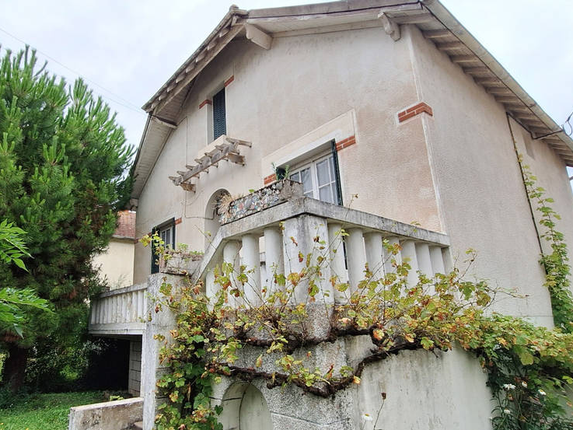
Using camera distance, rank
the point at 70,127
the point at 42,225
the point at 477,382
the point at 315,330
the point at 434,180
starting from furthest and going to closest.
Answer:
1. the point at 70,127
2. the point at 42,225
3. the point at 434,180
4. the point at 477,382
5. the point at 315,330

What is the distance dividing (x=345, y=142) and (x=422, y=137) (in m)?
1.05

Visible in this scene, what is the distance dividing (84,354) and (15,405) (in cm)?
217

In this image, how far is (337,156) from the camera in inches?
219

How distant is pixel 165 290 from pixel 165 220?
5635 millimetres

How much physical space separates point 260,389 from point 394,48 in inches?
173

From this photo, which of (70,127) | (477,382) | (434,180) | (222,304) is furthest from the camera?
(70,127)

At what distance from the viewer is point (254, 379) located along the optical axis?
2773 mm

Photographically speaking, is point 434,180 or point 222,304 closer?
point 222,304

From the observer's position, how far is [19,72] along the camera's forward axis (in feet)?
20.1

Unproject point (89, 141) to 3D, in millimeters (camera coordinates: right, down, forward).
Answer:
(-3793, -1421, 7060)

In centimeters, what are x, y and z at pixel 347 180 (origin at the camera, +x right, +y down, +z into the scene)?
(77, -45, 533)

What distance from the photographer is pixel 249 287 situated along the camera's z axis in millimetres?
2934

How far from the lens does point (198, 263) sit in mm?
3561

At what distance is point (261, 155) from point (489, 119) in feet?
11.4

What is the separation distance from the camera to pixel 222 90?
806 cm

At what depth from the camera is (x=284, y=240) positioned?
107 inches

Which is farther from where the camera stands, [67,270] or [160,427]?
[67,270]

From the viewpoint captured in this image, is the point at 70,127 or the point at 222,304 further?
the point at 70,127

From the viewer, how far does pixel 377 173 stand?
503 centimetres

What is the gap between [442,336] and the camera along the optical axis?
9.87ft

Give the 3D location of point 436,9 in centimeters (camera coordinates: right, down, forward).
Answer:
(171, -240, 490)

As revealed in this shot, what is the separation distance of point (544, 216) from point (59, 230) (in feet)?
25.1
